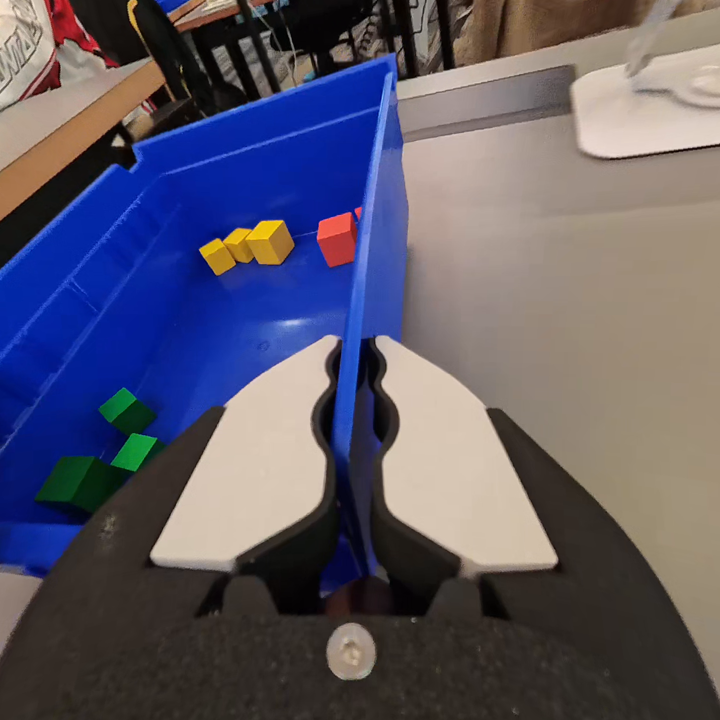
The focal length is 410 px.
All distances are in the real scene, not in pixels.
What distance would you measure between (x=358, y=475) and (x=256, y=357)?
17.3 centimetres

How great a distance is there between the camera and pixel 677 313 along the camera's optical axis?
0.224 m

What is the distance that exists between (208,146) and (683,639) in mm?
366

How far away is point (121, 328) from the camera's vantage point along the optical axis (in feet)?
0.920

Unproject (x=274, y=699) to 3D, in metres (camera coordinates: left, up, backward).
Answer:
(0.010, -0.038, -0.044)

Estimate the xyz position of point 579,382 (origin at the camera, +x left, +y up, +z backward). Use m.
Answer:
(-0.115, -0.012, -0.214)

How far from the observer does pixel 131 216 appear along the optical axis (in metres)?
0.302

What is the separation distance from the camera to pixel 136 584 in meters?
0.059

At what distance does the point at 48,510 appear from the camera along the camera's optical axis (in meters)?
0.212

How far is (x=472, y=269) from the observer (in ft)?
0.953

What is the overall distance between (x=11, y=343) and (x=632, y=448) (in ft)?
1.044

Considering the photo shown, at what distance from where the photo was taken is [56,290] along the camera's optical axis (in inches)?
9.65

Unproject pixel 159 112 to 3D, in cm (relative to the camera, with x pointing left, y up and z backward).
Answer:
(50.3, 61.8, -102.8)

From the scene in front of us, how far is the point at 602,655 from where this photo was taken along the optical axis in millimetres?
52

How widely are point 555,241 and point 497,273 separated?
47 mm

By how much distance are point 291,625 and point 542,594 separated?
1.42 inches

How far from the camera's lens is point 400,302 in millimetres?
217

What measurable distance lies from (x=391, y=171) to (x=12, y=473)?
0.250 metres
